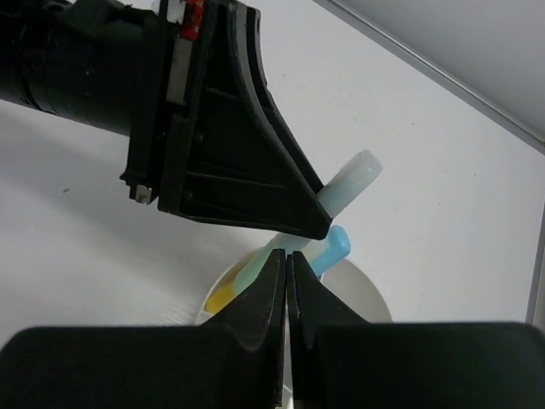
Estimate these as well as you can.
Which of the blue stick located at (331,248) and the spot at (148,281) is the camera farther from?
The spot at (148,281)

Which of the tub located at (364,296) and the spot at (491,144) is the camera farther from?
The spot at (491,144)

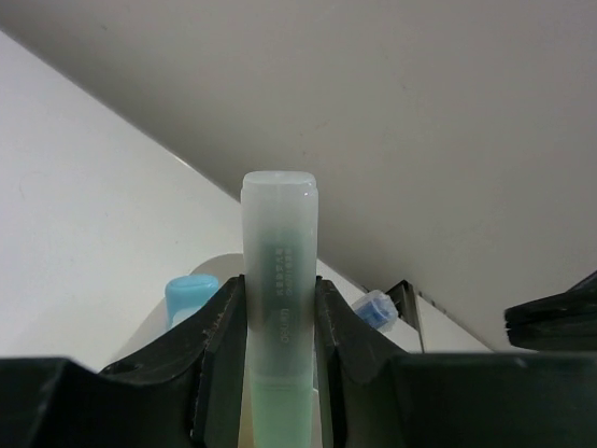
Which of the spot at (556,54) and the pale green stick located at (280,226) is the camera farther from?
The spot at (556,54)

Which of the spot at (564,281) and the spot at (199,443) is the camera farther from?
The spot at (564,281)

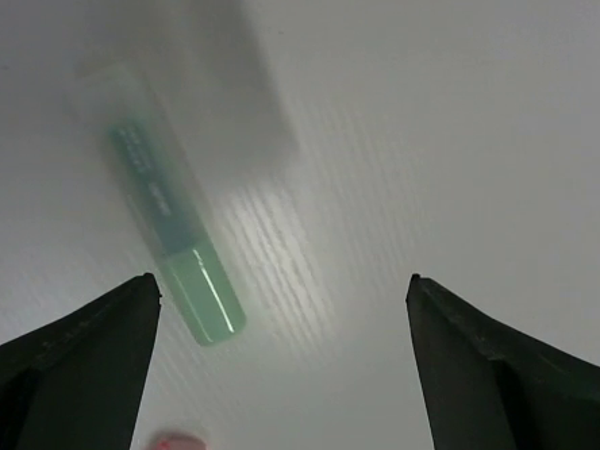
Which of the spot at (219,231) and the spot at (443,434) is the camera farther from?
The spot at (219,231)

